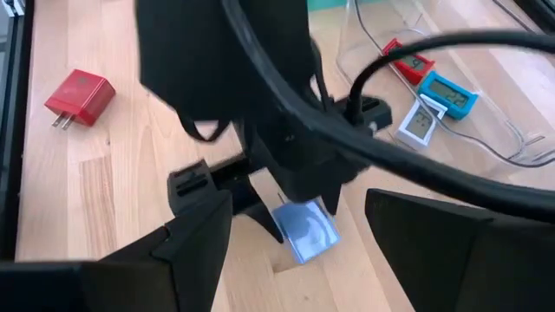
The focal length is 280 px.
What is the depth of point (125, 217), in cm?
29.0
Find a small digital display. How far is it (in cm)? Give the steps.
Location: (438, 87)
Edges: (431, 83), (466, 103)
Span in the image = sqrt((466 - 431)**2 + (103 - 83)**2) = 40 px
True span ~ 4.6 cm
Distance = focal length * true span / span in the image = 280 * 4.6 / 40 = 32.2 cm
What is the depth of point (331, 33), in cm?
40.6
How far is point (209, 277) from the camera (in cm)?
8.0
